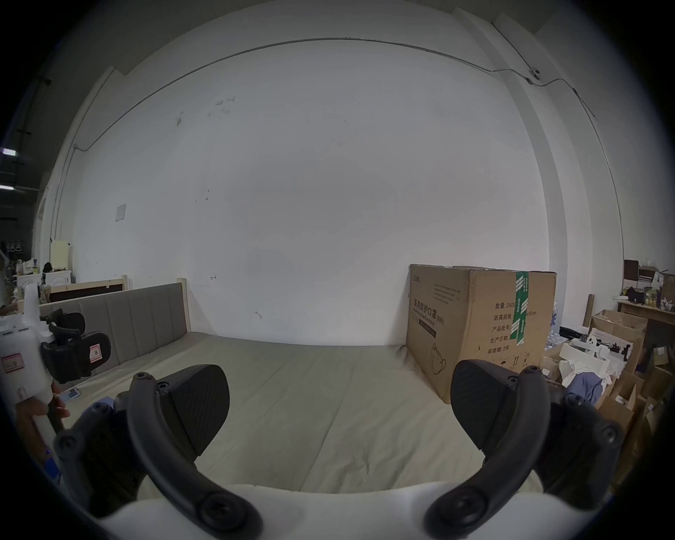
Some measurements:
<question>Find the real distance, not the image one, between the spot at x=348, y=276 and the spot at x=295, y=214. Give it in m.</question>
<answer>I'd say 0.487 metres.</answer>
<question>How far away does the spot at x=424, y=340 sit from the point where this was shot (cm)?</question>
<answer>86.3 centimetres from the camera.</answer>
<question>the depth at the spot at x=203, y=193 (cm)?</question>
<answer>I'd say 115.2 centimetres.</answer>
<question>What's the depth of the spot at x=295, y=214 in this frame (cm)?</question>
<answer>Close to 114.8 centimetres.</answer>
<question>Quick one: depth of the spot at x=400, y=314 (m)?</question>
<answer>Depth: 1.162 metres.</answer>
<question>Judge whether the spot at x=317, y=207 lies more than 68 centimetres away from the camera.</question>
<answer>Yes</answer>
